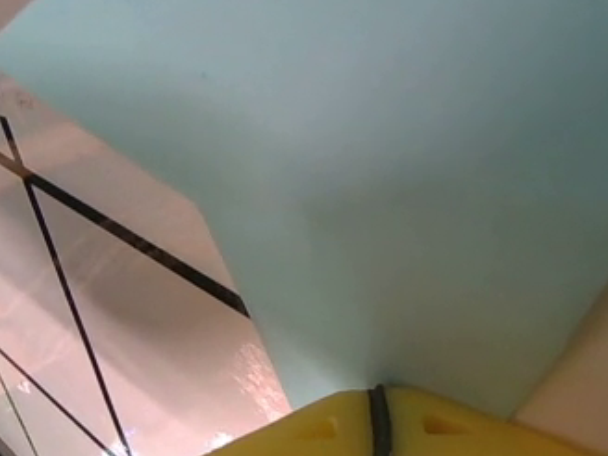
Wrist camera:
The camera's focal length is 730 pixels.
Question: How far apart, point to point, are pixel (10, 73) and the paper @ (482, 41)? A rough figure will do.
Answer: 10 centimeters

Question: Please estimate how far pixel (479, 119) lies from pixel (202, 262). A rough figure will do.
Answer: 6 centimeters

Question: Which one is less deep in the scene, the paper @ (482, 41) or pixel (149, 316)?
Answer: the paper @ (482, 41)

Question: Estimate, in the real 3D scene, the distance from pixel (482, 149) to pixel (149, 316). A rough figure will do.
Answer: 10 centimeters

